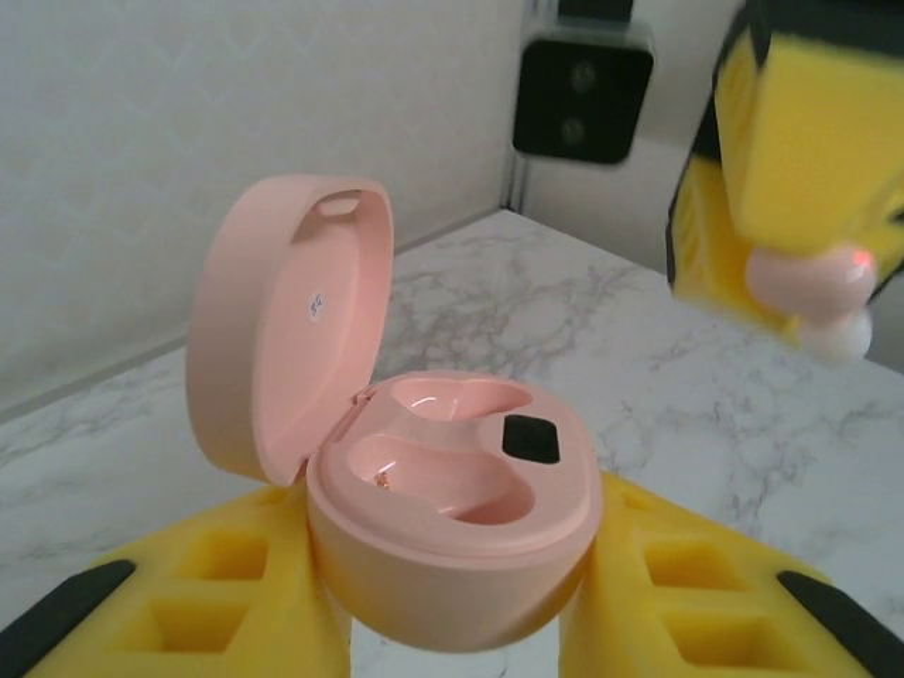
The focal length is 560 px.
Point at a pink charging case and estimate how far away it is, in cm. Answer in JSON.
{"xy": [454, 480], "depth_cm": 7.8}
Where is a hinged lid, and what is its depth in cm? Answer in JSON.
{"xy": [293, 288], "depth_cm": 8.3}
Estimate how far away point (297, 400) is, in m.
0.088
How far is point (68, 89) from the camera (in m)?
0.403
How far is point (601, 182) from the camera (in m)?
0.816
